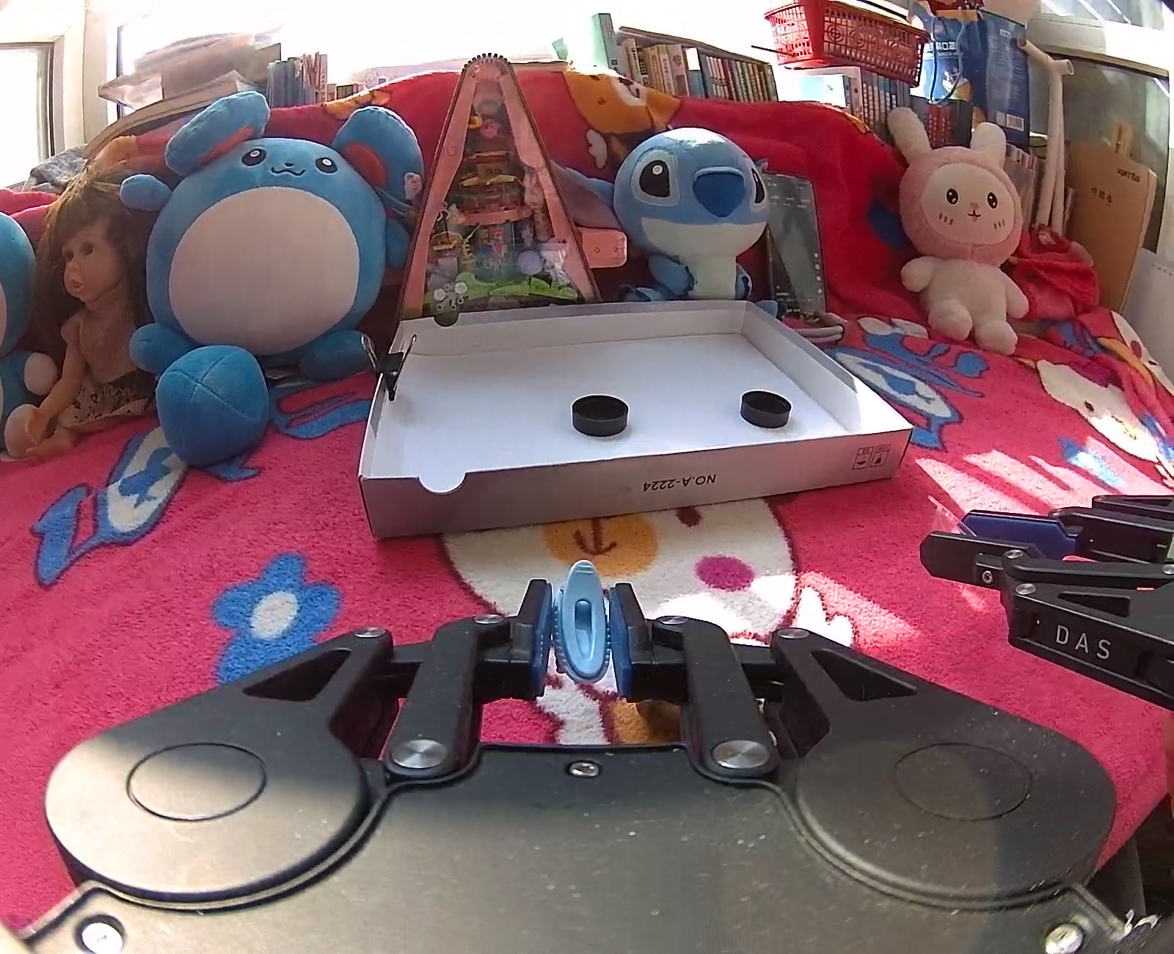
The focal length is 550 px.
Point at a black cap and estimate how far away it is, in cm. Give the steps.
Pixel: (596, 415)
Edges: (572, 416), (627, 416)
Apparent size = 627 - 572 = 55 px
Physical size: about 3.2 cm
Depth = focal length * physical size / apparent size = 550 * 3.2 / 55 = 32.0 cm
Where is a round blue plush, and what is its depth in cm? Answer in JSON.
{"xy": [213, 395], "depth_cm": 27.0}
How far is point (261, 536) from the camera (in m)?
0.240
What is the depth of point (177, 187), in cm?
28.7
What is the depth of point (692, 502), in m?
0.269
